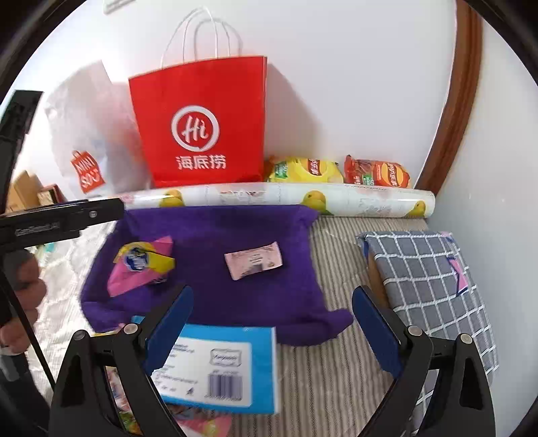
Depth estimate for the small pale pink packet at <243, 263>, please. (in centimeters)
28.2 cm.
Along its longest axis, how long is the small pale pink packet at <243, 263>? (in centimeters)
7.7 cm.
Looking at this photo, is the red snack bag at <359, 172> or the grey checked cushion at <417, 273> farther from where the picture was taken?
The red snack bag.
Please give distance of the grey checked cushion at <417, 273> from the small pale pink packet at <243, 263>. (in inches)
10.5 in.
